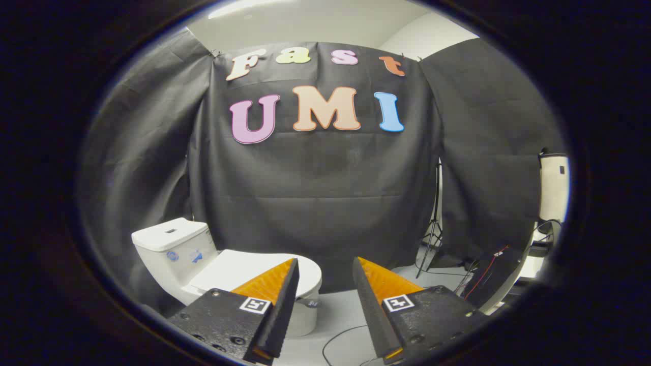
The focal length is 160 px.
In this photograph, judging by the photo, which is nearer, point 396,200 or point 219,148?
point 219,148

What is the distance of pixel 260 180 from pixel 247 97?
51.9cm

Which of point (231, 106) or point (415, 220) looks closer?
point (231, 106)

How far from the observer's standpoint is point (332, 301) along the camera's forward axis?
0.63 metres

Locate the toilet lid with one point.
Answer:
(244, 269)

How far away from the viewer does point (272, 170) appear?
2.370 feet

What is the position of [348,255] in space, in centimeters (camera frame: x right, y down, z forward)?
(10.1, 43.3, 82.5)

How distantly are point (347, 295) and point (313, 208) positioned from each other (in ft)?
1.93

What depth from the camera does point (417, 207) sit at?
904mm

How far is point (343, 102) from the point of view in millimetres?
728

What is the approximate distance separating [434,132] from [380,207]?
68.8cm

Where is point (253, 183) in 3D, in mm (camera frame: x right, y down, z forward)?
(-364, -16, 714)

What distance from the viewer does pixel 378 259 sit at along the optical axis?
34.06 inches

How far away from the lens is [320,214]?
775mm

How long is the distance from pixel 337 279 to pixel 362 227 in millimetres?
409

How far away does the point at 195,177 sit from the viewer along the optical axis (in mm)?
656

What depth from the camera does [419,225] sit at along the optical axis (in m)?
0.93
